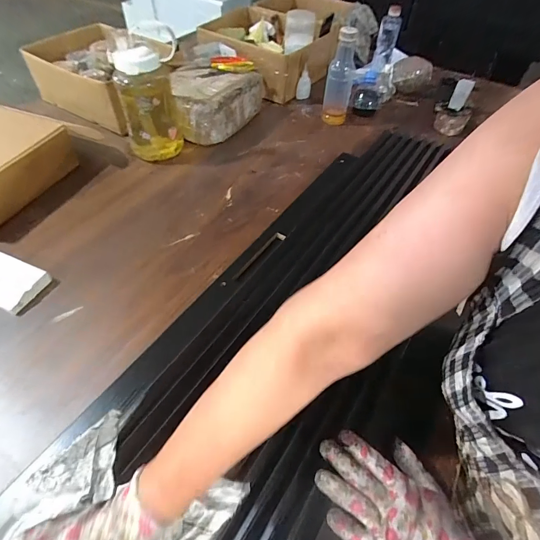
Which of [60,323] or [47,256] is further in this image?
[47,256]

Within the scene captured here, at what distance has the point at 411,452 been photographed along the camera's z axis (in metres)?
0.38

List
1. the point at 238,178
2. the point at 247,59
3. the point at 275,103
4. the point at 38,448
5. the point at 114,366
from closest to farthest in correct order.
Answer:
the point at 38,448 < the point at 114,366 < the point at 238,178 < the point at 247,59 < the point at 275,103

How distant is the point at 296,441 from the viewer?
1.218ft

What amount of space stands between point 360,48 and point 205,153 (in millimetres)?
550

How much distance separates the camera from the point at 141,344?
1.617 feet

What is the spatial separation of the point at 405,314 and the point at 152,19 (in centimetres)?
275.9

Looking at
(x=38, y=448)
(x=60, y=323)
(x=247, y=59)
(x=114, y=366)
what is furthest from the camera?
(x=247, y=59)

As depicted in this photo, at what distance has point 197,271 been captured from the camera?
0.59 metres

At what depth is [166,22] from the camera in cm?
217.3

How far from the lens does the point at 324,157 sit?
2.613 feet

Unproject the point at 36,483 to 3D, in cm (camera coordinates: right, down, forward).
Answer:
(-21.6, 19.8, 32.2)

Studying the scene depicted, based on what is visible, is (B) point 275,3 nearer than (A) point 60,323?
No

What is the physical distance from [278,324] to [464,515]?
1.173 ft

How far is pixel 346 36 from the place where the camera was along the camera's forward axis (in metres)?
0.71

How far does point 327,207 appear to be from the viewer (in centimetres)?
62.1

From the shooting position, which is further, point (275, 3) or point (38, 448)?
point (275, 3)

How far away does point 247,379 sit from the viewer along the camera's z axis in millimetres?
299

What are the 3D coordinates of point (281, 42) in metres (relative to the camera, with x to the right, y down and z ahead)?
(0.030, -0.616, 0.943)

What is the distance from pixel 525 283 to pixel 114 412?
391 mm

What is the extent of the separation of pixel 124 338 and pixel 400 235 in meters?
0.42

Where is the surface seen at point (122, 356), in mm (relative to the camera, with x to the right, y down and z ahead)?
(-204, 120, 483)

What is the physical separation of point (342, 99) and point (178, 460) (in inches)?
32.78
